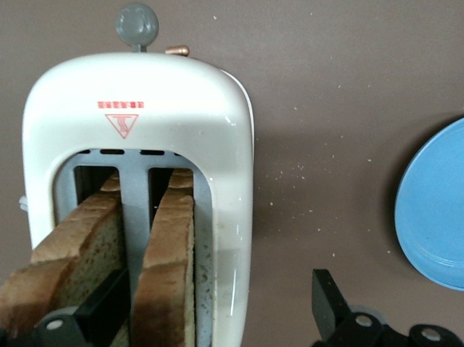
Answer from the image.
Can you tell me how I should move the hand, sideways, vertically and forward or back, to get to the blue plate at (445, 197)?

Right by 22.9 cm; up by 0.6 cm; forward by 16.7 cm.

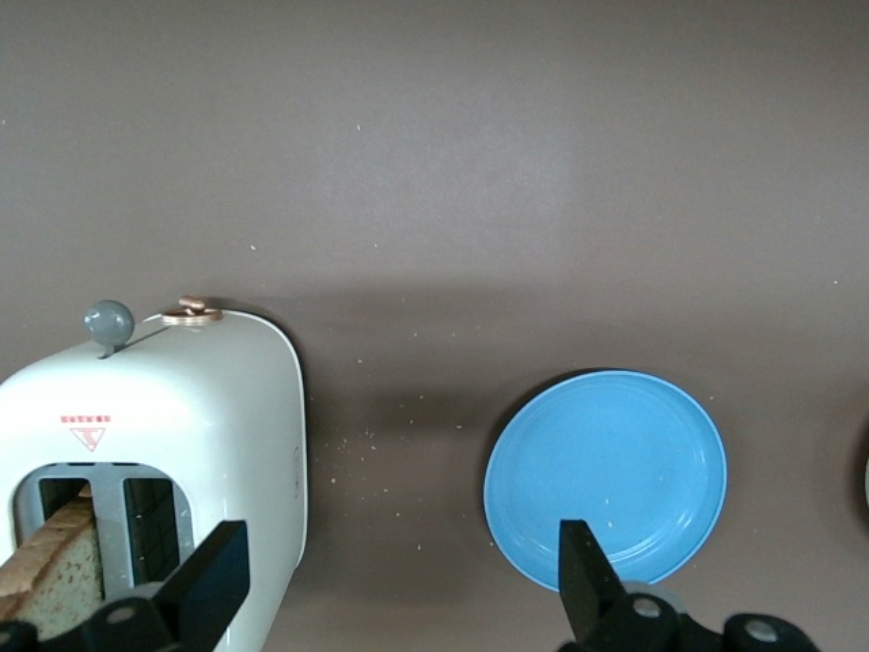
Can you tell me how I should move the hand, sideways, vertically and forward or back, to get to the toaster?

Left by 12.2 cm; up by 1.3 cm; forward by 9.7 cm.

